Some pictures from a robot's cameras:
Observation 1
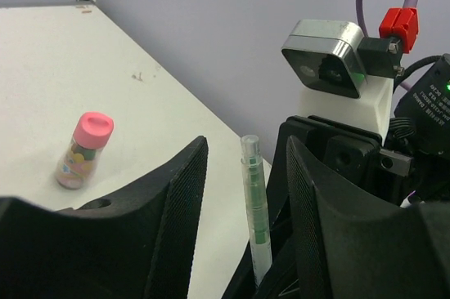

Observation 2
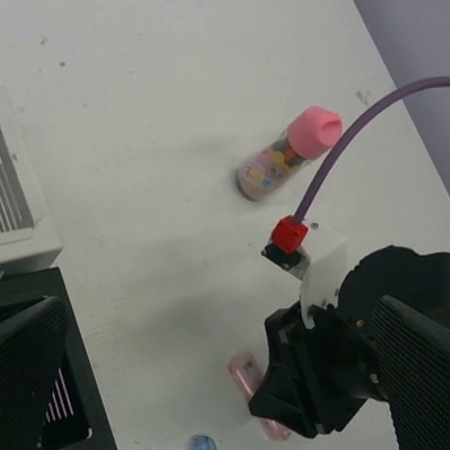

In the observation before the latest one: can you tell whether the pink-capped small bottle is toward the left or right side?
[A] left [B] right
[A]
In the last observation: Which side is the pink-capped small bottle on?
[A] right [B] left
[A]
